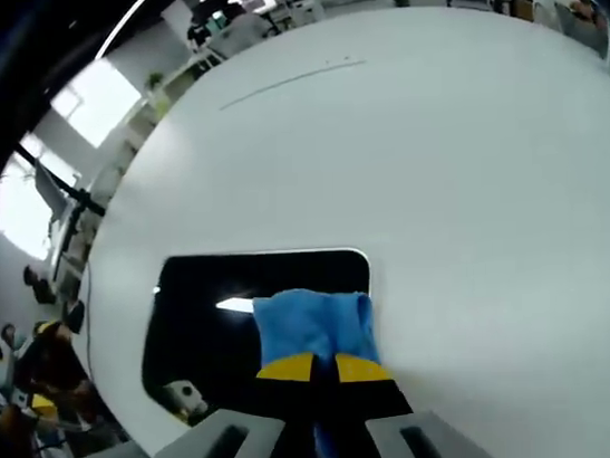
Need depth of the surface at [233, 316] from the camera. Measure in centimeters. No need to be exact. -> 16 centimeters
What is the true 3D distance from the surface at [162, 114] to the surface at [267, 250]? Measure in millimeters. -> 4110 millimeters
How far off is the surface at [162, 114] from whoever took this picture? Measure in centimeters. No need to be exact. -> 300 centimeters
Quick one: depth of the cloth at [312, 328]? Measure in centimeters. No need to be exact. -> 11 centimeters
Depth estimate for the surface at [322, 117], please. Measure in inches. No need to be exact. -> 10 inches
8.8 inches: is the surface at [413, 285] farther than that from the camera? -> no
